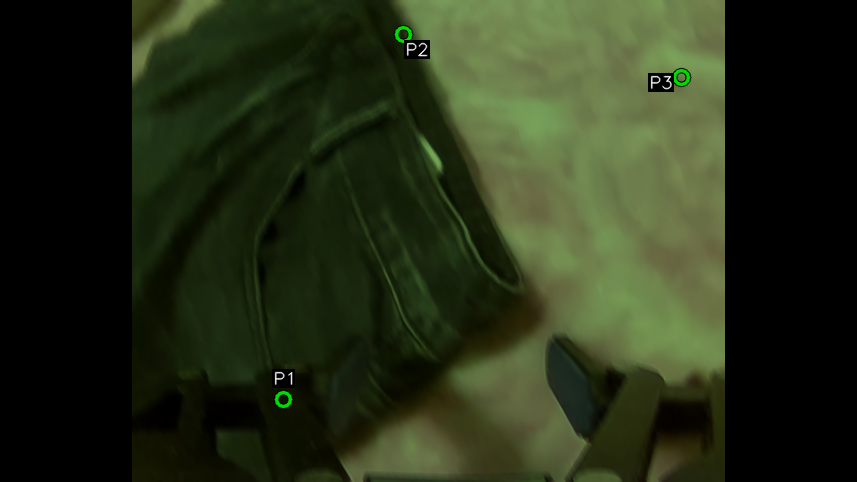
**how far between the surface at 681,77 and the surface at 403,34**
15.7 centimetres

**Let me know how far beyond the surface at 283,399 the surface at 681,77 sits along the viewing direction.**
9.8 centimetres

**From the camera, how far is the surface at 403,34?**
26.2 centimetres

